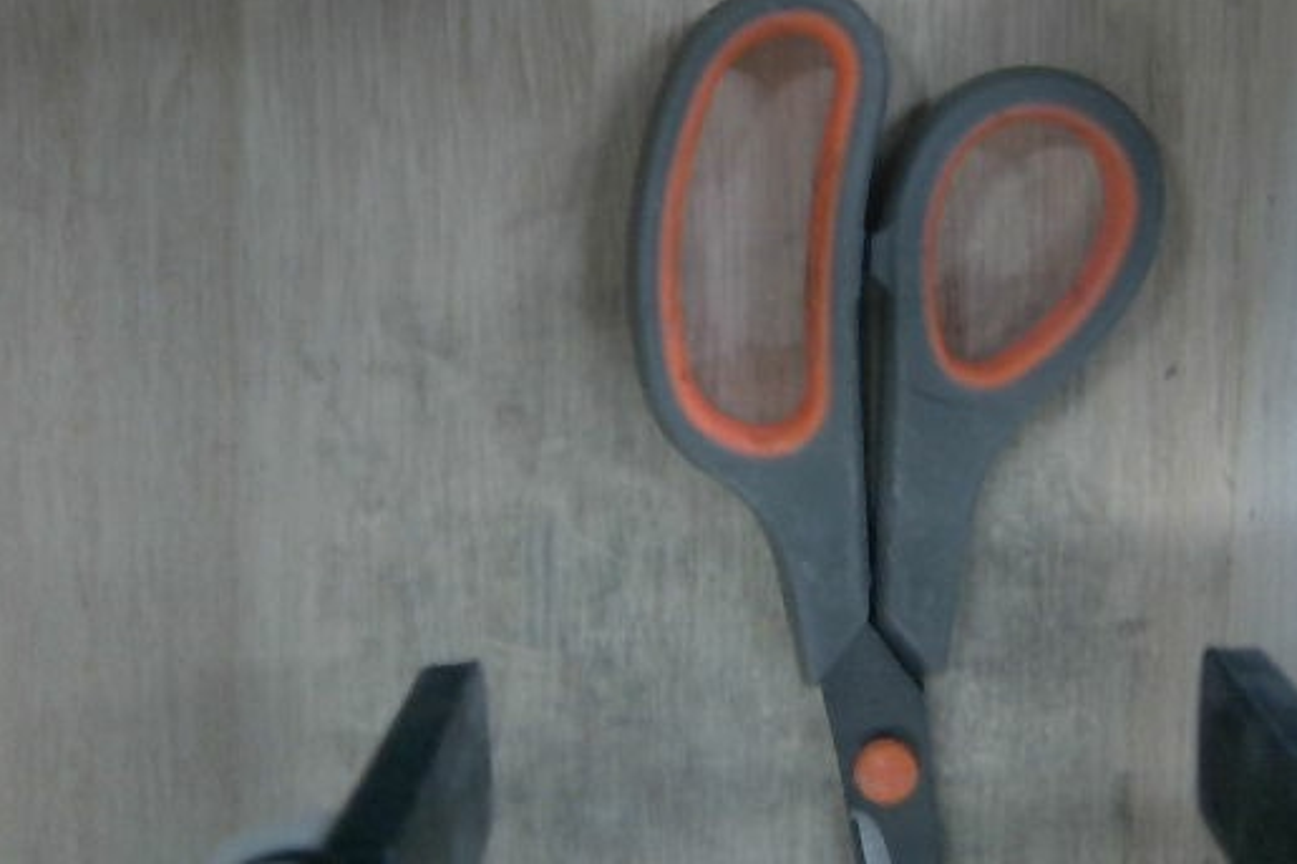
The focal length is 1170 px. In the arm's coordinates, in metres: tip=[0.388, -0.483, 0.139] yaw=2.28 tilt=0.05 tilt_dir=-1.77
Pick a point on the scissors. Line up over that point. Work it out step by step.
Scissors: pixel (880, 338)
Where the gripper would land: (831, 636)
Gap right in the image ≈ 0.009 m
Gap up in the image ≈ 0.045 m
Image right, in the arm's axes = (cos(yaw), sin(yaw)) = (cos(2.28), sin(2.28)) = (-0.651, 0.759)
Image up, in the arm's axes = (-sin(yaw), cos(yaw)) = (-0.759, -0.651)
Move = gap right × image right + gap up × image up = 0.009 × (-0.651, 0.759) + 0.045 × (-0.759, -0.651) = (-0.040, -0.022) m
Goal = tip + move = (0.388, -0.483) + (-0.040, -0.022) = (0.348, -0.505) m
Length of the move = √((-0.040)² + (-0.022)²) = 0.046 m
Lined up before the move (within 0.02 m)? 0.046 ≥ 0.02, so no
